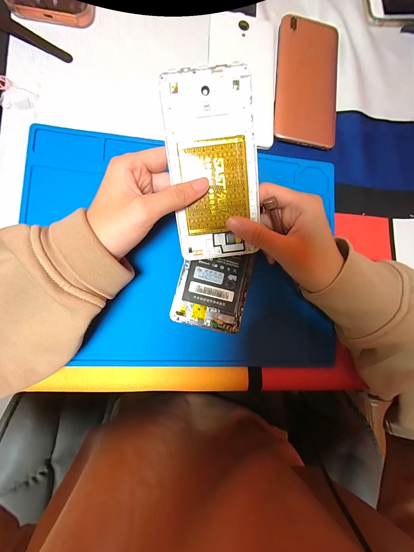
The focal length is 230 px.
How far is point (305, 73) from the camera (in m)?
0.26
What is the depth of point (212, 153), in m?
0.19
